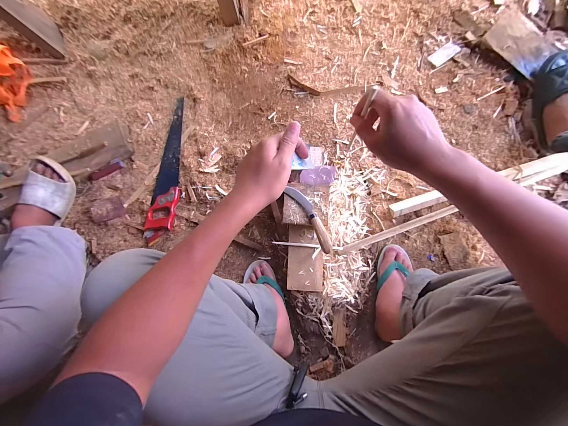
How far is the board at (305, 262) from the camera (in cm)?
67.2
